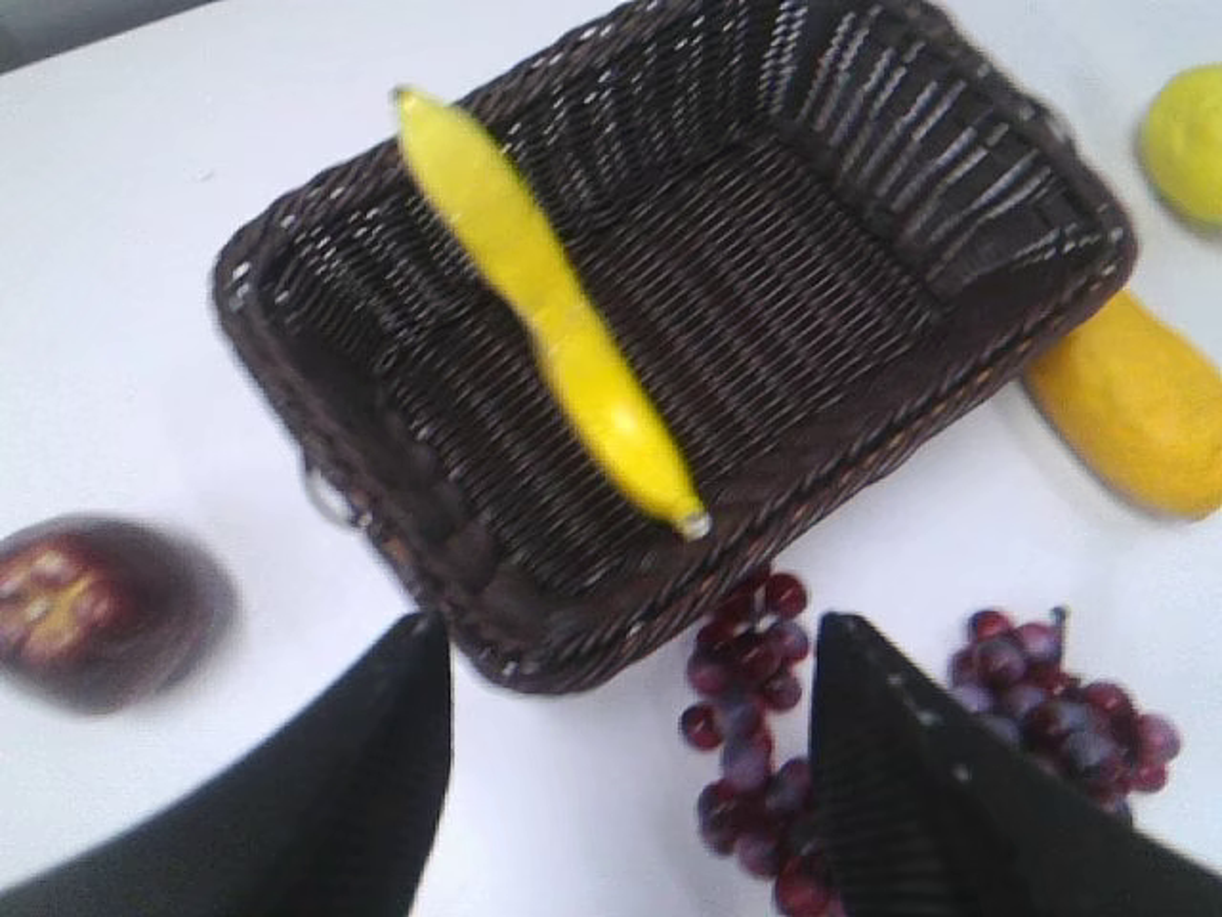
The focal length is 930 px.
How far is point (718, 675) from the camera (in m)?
0.348
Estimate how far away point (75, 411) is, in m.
0.397
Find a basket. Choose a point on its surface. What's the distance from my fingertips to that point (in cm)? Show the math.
Where the fingertips would meet: at (633, 685), depth ≈ 12.0 cm
Basket: at (382, 516), depth ≈ 29.1 cm
Ahead = object depth - fingertip depth = 29.1 - 12.0 = 17.1 cm
Right of the fingertips ≈ -7.5 cm
Down from the fingertips ≈ -0.6 cm
Straight-line distance = √(ahead² + right² + down²) = √(17.1² + (-7.5)² + (-0.6)²) = 18.7 cm
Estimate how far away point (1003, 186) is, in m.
0.355
